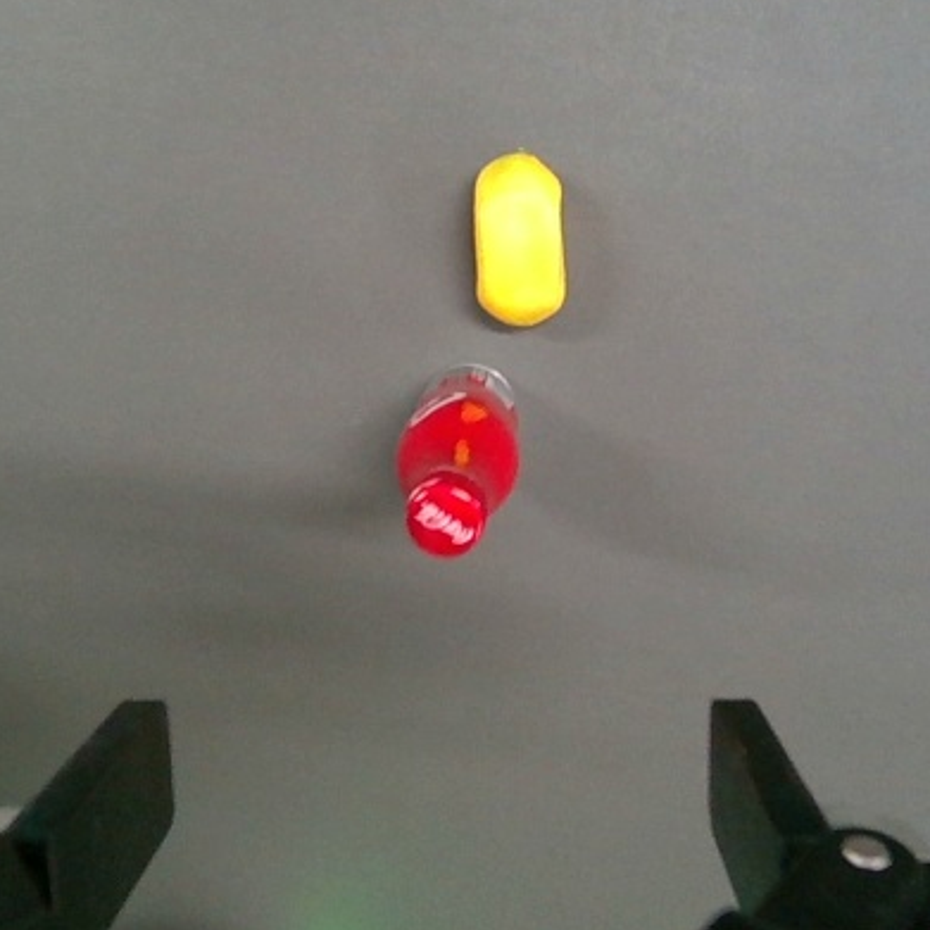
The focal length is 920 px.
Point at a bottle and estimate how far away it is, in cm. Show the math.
Position in the image: (457, 455)
Opposite edges: (398, 461), (517, 461)
Span in pixels = 517 - 398 = 119 px
True span ~ 4.9 cm
Depth = focal length * true span / span in pixels = 920 * 4.9 / 119 = 37.9 cm
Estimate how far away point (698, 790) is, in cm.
53.9
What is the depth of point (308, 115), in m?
0.467
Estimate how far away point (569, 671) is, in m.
0.525
